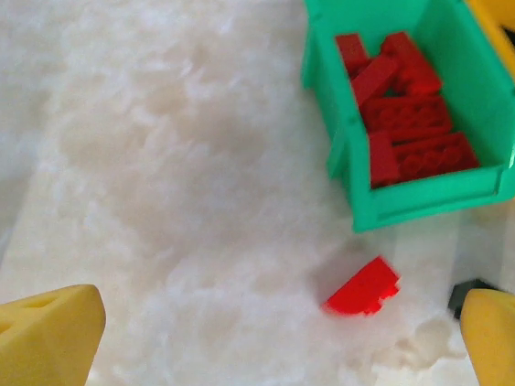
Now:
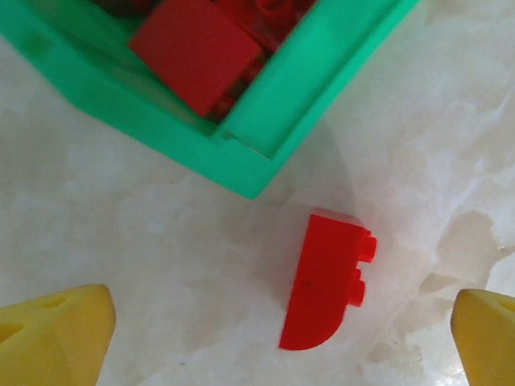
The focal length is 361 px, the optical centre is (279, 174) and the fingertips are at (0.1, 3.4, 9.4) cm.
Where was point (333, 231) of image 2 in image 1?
[383, 270]
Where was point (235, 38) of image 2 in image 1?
[393, 165]
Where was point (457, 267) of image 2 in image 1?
[422, 345]
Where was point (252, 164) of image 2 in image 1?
[372, 215]
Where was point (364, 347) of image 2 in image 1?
[347, 354]
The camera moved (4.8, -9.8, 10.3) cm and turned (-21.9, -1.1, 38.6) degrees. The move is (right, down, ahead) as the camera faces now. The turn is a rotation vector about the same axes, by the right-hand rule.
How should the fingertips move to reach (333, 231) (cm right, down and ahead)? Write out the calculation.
In image 1: (383, 270)
Lens distortion: small
With the camera's turn undone = (383, 270) rotated by (21.9, 1.1, -38.6) degrees = (383, 50)
Disparity in y = 50 - 231 = -181 px
Pixels from centre = 50 - 174 = -124 px
Depth = (focal length · move down - pixels from centre · move ahead) / disparity = (361 · (-9.8) - (-124) · 10.3) / (-181) = (-3537.8 - (-1277.2)) / (-181) = -2260.6 / (-181) = 12.5 cm
Right of the camera = (x - centre x) · depth / focal length = (333 - 279) · 12.5 / 361 = 1.9 cm
Down from the camera = (y - centre y) · depth / focal length = (231 - 174) · 12.5 / 361 = 2.0 cm
Offset = (right, down, depth) - fingertips = (1.9, 2.0, 12.5) - (0.1, 3.4, 9.4) = (1.8, -1.4, 3.1) cm
Is that point where the fingertips would close? no
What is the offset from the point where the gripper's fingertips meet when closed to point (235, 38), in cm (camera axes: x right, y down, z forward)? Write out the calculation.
In image 1: (393, 165)
Lens distortion: small
With the camera's turn undone = (393, 165) rotated by (21.9, 1.1, -38.6) degrees = (331, -56)
Disparity in x = 331 - 235 = 96 px
Pixels from centre = 331 - 279 = 52 px
Depth = (focal length · move right - pixels from centre · move ahead) / disparity = (361 · 4.8 - 52 · 10.3) / 96 = (1732.8 - 535.6) / 96 = 1197.2 / 96 = 12.5 cm
Right of the camera = (x - centre x) · depth / focal length = (235 - 279) · 12.5 / 361 = -1.5 cm
Down from the camera = (y - centre y) · depth / focal length = (38 - 174) · 12.5 / 361 = -4.7 cm
Offset = (right, down, depth) - fingertips = (-1.5, -4.7, 12.5) - (0.1, 3.4, 9.4) = (-1.6, -8.1, 3.1) cm
Is that point where the fingertips would close? no
